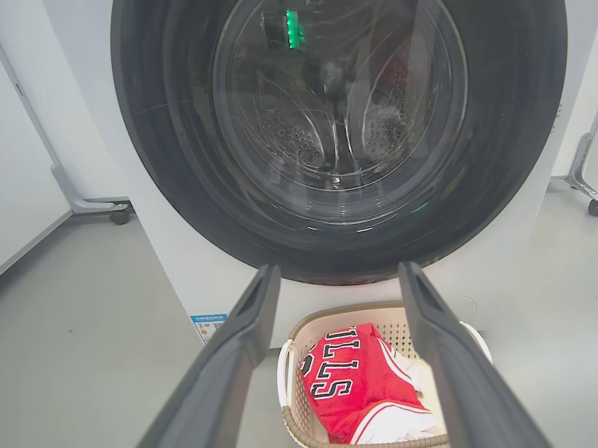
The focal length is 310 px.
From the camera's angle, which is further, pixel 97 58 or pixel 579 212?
pixel 579 212

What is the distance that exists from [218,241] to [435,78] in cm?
35.1

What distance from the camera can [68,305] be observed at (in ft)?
2.683

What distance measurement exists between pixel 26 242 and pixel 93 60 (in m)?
0.826

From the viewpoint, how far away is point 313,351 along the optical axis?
1.561 ft

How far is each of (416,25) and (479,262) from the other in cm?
36.2

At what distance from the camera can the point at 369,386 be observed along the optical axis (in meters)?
0.429

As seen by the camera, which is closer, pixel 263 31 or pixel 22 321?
pixel 263 31

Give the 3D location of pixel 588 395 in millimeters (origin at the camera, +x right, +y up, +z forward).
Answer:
(496, -297, 455)

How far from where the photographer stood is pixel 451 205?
376 mm

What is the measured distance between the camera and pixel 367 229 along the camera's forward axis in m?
0.421

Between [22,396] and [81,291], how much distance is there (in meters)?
0.285

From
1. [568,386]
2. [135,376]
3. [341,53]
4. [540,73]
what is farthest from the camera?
[135,376]

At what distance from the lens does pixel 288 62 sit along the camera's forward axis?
37.0cm

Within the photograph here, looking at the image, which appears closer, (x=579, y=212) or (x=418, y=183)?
(x=418, y=183)

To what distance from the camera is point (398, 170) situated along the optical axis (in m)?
0.431

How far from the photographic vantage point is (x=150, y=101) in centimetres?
33.1

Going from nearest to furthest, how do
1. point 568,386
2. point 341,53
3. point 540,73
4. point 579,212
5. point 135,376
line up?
1. point 540,73
2. point 341,53
3. point 568,386
4. point 135,376
5. point 579,212

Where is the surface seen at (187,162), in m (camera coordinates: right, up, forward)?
(-0.132, 0.074, 0.380)

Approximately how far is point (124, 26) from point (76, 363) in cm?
66.8

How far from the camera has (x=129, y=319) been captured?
0.753m

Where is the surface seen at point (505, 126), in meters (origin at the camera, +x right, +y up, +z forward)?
(0.235, 0.111, 0.318)

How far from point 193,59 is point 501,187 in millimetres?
386
